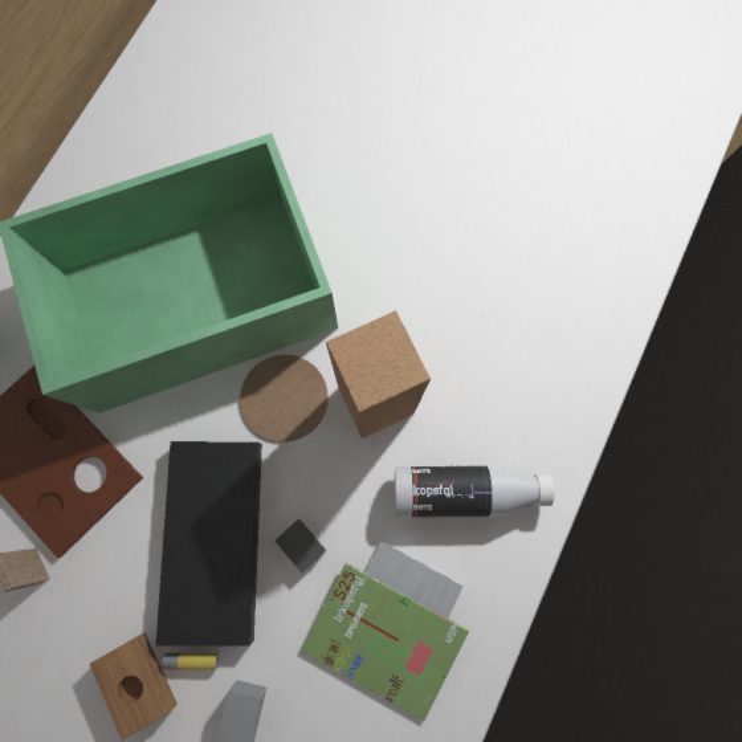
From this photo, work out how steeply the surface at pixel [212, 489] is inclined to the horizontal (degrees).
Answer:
0°
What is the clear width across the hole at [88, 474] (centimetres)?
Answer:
4 cm
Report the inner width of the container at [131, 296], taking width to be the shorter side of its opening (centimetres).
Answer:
15 cm
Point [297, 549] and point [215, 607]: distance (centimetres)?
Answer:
9 cm
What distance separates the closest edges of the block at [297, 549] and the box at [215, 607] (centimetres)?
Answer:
2 cm
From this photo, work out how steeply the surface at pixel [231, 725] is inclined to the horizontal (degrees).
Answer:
0°
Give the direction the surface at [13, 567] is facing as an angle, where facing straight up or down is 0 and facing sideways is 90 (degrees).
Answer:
89°
